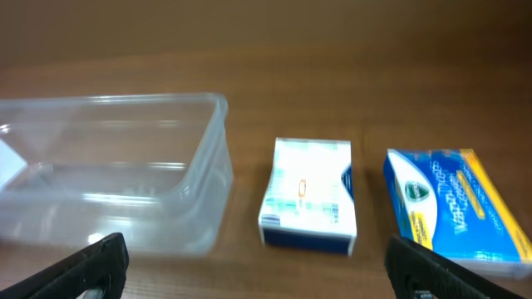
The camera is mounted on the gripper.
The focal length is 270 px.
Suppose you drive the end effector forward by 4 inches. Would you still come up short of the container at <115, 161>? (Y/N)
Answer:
Y
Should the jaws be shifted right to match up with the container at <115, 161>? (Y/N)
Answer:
N
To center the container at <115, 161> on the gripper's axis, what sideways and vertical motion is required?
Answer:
left by 7.7 inches, down by 3.5 inches
